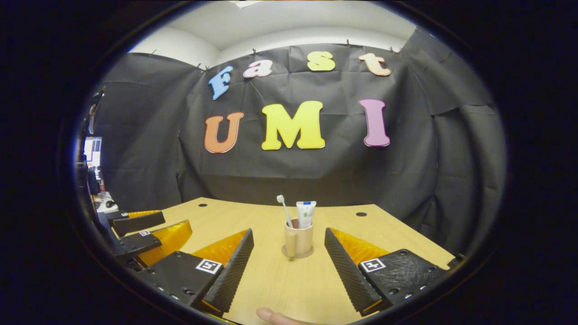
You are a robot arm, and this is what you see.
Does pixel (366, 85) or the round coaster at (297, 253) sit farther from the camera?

The more distant is pixel (366, 85).

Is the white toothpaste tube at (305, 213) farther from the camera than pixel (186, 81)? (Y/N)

N

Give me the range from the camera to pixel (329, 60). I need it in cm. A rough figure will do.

78 centimeters or so.

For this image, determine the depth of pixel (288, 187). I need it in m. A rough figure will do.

It's 0.79 meters away.

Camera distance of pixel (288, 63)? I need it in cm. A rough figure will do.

Estimated at 84 centimeters.

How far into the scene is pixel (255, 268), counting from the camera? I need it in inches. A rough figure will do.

Roughly 11 inches from the viewpoint.

